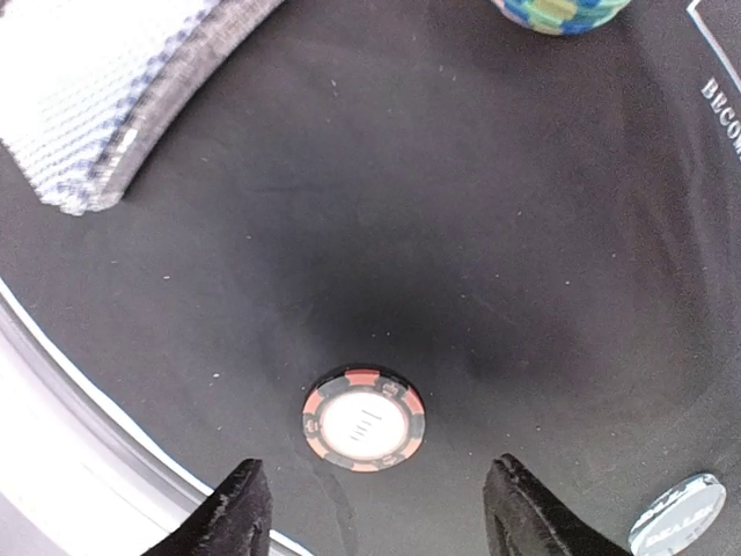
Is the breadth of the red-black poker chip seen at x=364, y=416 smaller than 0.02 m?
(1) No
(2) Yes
1
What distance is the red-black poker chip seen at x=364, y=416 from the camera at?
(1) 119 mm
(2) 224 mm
1
